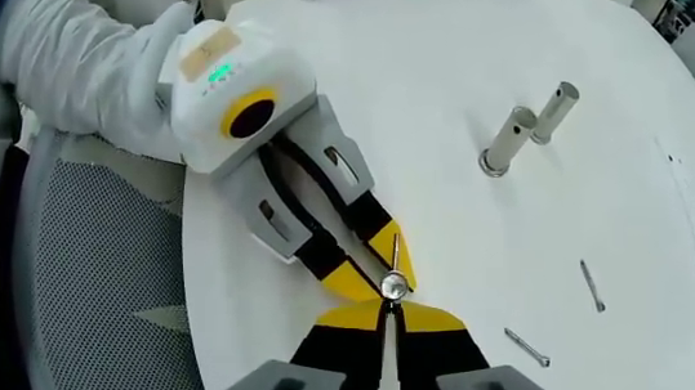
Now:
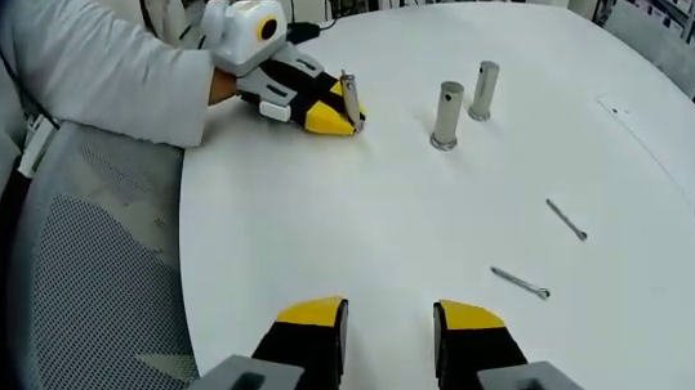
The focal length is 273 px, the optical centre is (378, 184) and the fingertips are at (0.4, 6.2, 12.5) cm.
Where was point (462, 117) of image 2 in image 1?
[523, 148]
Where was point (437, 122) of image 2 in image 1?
[493, 146]
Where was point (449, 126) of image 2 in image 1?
[505, 155]
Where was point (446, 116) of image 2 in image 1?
[507, 146]
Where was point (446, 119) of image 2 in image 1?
[506, 148]
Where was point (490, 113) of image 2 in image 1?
[551, 138]
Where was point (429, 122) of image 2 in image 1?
[482, 136]
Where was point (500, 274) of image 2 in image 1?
[511, 336]
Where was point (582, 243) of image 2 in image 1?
[597, 315]
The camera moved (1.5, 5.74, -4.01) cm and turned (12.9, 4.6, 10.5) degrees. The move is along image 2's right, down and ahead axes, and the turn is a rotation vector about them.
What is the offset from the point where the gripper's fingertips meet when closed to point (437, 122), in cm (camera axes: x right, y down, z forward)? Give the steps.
Match in image 1: (493, 146)
Lens distortion: small
Corrected for the turn = (493, 146) rotated by (-12.9, -4.6, -10.5) degrees = (464, 190)
Shift in y = 190 − 122 = 68 px
Pixels from centre = 190 − 184 = 6 px
Depth = (focal length × move down − pixels from centre × move ahead) / shift = (273 × 5.74 − 6 × (-4.01)) / 68 = (1567.02 − (-24.06)) / 68 = 1591.08 / 68 = 23.4 cm
Right of the camera ≈ 5.3 cm
Down from the camera ≈ -5.5 cm
From the fingertips = (right, down, depth) − fingertips = (5.3, -5.5, 23.4) − (0.4, 6.2, 12.5) = (4.9, -11.7, 10.9) cm
Would the fingertips close on that exact spot? no
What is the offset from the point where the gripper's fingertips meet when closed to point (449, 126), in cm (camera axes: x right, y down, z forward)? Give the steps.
Match in image 1: (505, 155)
Lens distortion: small
Corrected for the turn = (505, 155) rotated by (-12.9, -4.6, -10.5) degrees = (477, 196)
Shift in y = 196 − 126 = 70 px
Pixels from centre = 196 − 184 = 12 px
Depth = (focal length × move down − pixels from centre × move ahead) / shift = (273 × 5.74 − 12 × (-4.01)) / 70 = (1567.02 − (-48.12)) / 70 = 1615.14 / 70 = 23.1 cm
Right of the camera ≈ 6.2 cm
Down from the camera ≈ -5.1 cm
From the fingertips = (right, down, depth) − fingertips = (6.2, -5.1, 23.1) − (0.4, 6.2, 12.5) = (5.8, -11.3, 10.6) cm
Would the fingertips close on that exact spot? no
